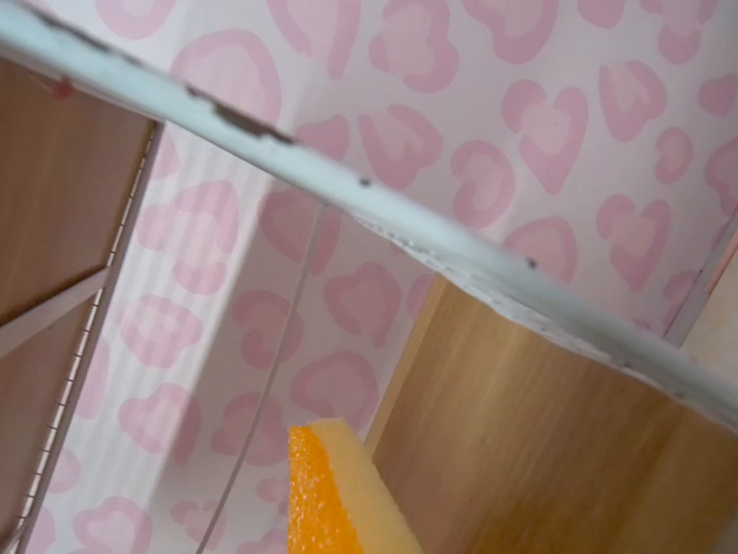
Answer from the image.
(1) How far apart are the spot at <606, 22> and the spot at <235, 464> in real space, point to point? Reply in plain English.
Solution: Straight line: 16.9 inches.
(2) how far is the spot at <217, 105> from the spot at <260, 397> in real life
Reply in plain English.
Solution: Around 14.2 inches, point to point.
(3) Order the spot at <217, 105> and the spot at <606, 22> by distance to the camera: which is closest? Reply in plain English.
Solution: The spot at <217, 105> is closer to the camera.
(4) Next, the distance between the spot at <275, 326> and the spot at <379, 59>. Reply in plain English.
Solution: Straight line: 7.7 inches.
